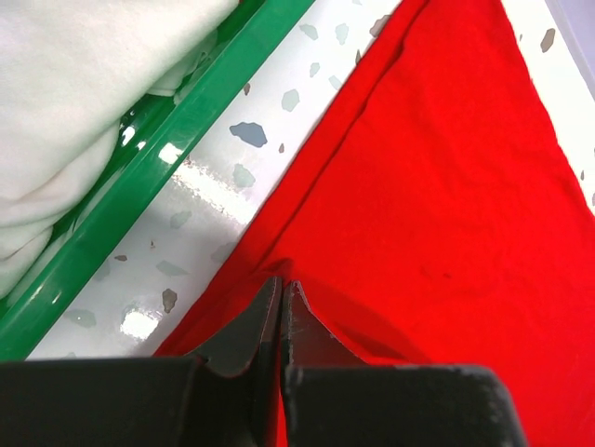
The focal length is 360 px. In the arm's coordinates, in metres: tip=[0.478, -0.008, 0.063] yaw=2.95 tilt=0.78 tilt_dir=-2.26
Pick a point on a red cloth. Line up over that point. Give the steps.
Red cloth: at (430, 219)
Spot straight below the gripper: (246, 257)
Gap right in the picture ≈ 0.131 m
Gap up in the picture ≈ 0.013 m
Picture right, in the arm's axes = (cos(yaw), sin(yaw)) = (cos(2.95), sin(2.95)) = (-0.982, 0.190)
Picture up, in the arm's axes = (-sin(yaw), cos(yaw)) = (-0.190, -0.982)
Move = gap right · picture right + gap up · picture up = 0.131 · (-0.982, 0.190) + 0.013 · (-0.190, -0.982) = (-0.131, 0.012) m
New position = tip + move = (0.478, -0.008) + (-0.131, 0.012) = (0.347, 0.004) m
Length of the move = √((-0.131)² + 0.012²) = 0.132 m
Lined up already (within 0.02 m)? 0.132 ≥ 0.02, so no
